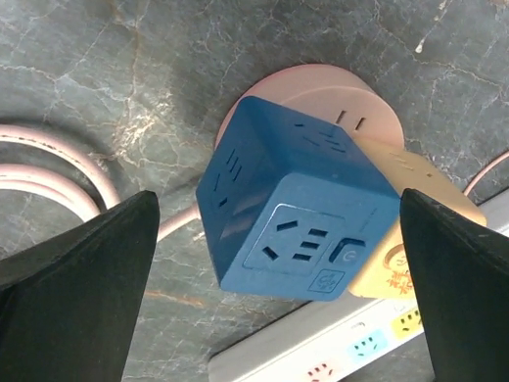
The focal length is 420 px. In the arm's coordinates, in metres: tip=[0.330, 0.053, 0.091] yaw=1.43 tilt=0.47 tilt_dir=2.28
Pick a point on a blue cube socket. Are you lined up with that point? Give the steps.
Blue cube socket: pixel (298, 198)
Going straight down, the gripper lands at: (277, 200)
Offset right in the picture ≈ 0.006 m
Offset up in the picture ≈ 0.003 m
Picture right, in the arm's axes = (cos(yaw), sin(yaw)) = (cos(1.43), sin(1.43)) = (0.140, 0.990)
Picture up, in the arm's axes = (-sin(yaw), cos(yaw)) = (-0.990, 0.140)
Move = offset right × picture right + offset up × picture up = 0.006 × (0.140, 0.990) + 0.003 × (-0.990, 0.140) = (-0.002, 0.006) m
Goal = tip + move = (0.330, 0.053) + (-0.002, 0.006) = (0.328, 0.059) m
Length of the move = √((-0.002)² + 0.006²) = 0.006 m
Lined up (within 0.02 m)? 0.006 < 0.02, so yes
